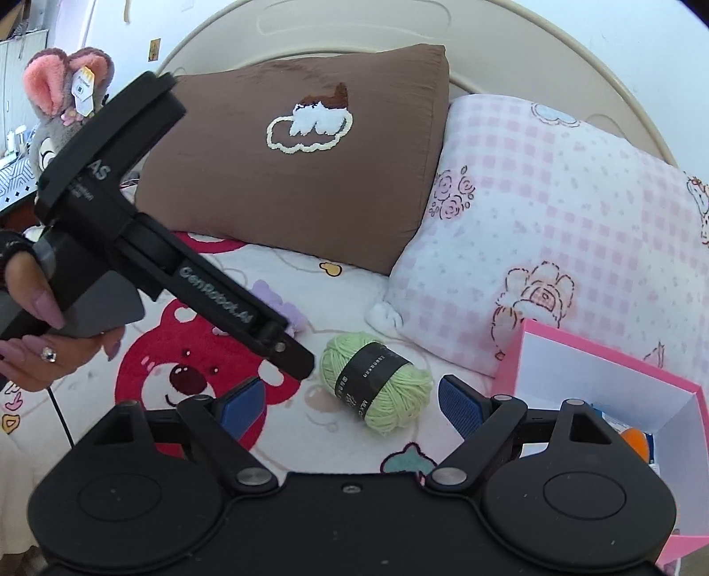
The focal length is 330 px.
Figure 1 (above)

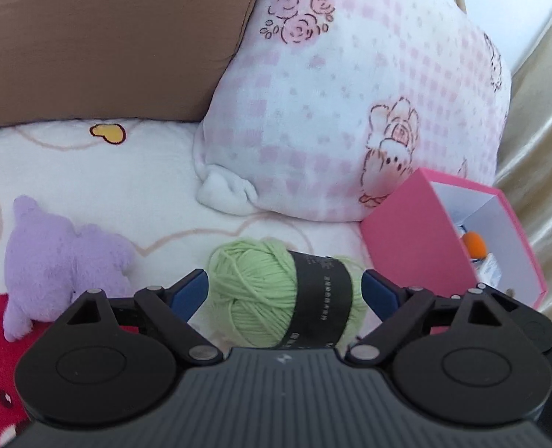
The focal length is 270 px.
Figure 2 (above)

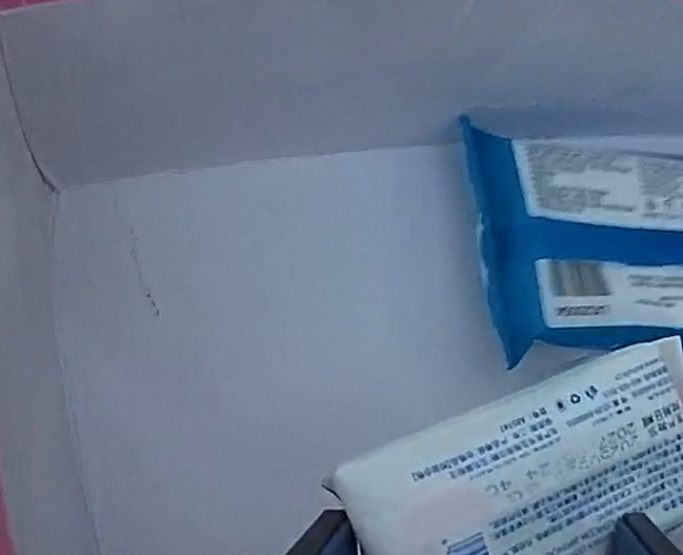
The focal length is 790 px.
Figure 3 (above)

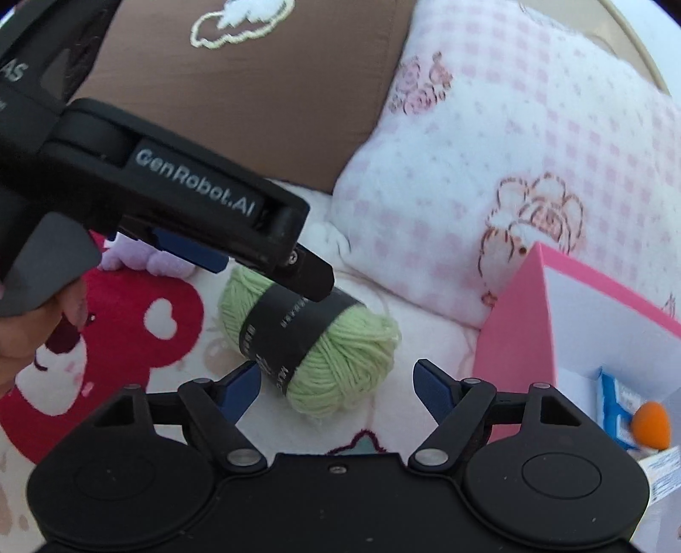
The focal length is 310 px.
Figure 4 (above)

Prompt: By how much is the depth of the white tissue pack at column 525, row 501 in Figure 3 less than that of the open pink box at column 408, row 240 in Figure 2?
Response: 11.0 centimeters.

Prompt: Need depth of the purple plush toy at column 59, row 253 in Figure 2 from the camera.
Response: ~13.4 centimeters.

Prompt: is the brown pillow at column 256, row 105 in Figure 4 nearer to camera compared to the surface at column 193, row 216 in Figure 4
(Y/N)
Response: N.

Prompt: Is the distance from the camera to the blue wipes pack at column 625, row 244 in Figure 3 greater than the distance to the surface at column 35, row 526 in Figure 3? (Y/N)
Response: Y.

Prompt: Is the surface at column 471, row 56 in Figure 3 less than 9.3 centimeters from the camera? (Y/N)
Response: N.

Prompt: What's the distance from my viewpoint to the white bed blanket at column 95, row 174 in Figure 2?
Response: ~20.3 centimeters.

